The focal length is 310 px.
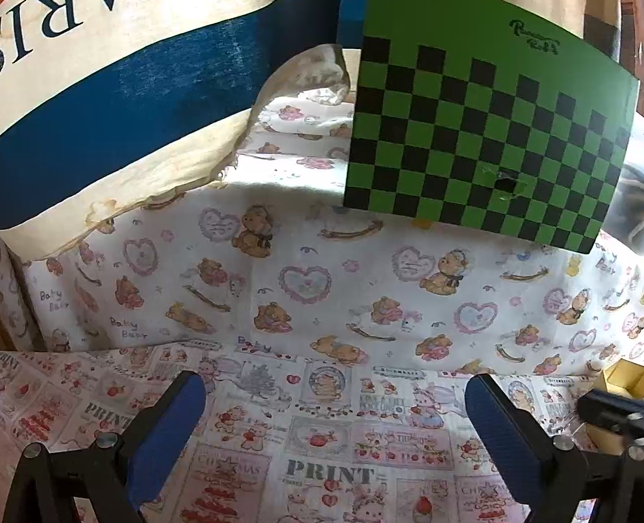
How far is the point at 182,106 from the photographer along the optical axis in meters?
0.15

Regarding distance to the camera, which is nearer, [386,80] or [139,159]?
[386,80]

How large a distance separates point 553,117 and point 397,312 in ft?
0.55

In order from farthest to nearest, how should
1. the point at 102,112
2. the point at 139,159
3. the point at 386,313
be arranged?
1. the point at 386,313
2. the point at 139,159
3. the point at 102,112

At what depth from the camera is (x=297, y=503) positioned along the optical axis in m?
0.14

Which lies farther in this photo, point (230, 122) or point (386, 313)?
point (386, 313)

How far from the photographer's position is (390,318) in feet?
0.73

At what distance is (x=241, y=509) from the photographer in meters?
0.13

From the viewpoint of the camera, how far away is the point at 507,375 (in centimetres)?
24.1

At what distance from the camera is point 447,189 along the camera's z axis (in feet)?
0.50

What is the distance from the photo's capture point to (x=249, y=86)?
17.2cm

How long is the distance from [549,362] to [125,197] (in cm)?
38.0

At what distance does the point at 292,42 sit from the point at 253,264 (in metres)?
0.14

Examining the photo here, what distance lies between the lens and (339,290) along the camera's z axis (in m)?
0.21

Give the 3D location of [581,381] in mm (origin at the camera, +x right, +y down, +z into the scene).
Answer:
(275, 121, 226)

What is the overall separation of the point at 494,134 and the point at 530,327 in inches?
6.70

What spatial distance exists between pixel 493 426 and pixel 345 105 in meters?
0.28

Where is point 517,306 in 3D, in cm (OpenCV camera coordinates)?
(15.2, 3.2, 20.6)

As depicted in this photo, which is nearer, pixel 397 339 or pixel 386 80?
pixel 386 80

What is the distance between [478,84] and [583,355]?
0.28 m

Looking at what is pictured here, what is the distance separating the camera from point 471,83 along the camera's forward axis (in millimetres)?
120

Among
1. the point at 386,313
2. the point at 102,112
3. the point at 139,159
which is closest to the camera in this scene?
the point at 102,112

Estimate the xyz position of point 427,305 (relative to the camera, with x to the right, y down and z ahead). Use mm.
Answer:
(76, 31, 214)
